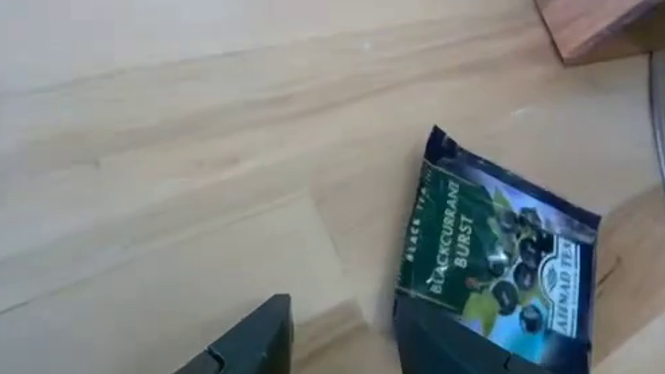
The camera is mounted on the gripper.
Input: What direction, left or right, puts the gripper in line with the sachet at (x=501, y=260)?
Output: right
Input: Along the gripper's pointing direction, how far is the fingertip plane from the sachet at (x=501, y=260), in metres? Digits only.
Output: 0.027
